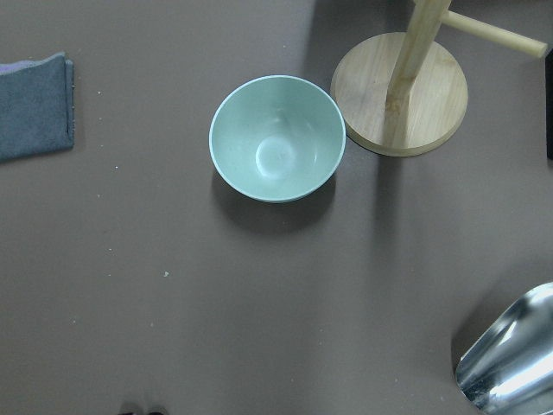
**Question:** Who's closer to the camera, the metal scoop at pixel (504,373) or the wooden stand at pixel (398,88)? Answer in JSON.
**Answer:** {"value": "metal scoop"}

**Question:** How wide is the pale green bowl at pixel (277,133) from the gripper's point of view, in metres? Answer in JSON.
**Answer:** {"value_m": 0.130}

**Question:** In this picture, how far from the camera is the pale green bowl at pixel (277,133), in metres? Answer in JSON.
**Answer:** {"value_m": 0.436}

